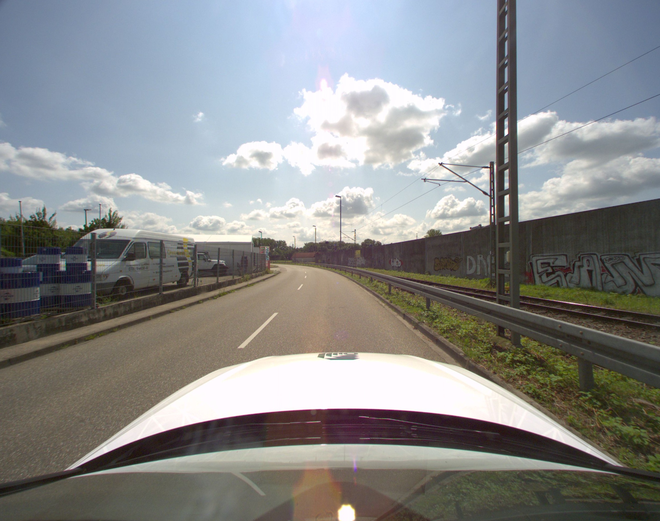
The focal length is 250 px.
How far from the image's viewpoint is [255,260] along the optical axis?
22647 millimetres

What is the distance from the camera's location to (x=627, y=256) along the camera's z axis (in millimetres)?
10922

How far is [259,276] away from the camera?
22.3 meters

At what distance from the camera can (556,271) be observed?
13.8m

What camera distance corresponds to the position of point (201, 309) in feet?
25.4

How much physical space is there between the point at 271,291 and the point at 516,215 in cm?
1065

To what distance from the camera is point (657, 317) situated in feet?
22.6

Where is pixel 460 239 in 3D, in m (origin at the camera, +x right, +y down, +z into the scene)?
(10.97, -1.68, 21.55)

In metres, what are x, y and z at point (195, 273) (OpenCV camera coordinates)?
(-6.22, 0.64, 11.07)

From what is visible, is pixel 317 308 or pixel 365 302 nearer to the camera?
pixel 317 308

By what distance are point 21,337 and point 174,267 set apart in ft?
21.8

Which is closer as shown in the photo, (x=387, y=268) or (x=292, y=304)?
(x=292, y=304)

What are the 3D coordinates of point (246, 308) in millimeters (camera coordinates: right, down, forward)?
(-2826, 1569, 7889)

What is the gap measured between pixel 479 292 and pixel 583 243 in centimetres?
664

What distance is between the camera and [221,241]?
891 inches

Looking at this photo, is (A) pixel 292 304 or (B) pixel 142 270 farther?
(B) pixel 142 270

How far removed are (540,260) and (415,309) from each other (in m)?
13.1

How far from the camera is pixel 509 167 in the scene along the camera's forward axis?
3.66m

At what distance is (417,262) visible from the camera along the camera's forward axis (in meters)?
28.8

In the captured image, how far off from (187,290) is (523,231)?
62.7 feet

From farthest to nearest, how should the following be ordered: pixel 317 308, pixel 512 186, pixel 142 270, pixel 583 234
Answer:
pixel 583 234 → pixel 142 270 → pixel 317 308 → pixel 512 186

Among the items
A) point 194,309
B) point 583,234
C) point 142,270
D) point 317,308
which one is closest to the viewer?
point 317,308

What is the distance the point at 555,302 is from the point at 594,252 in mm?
5459
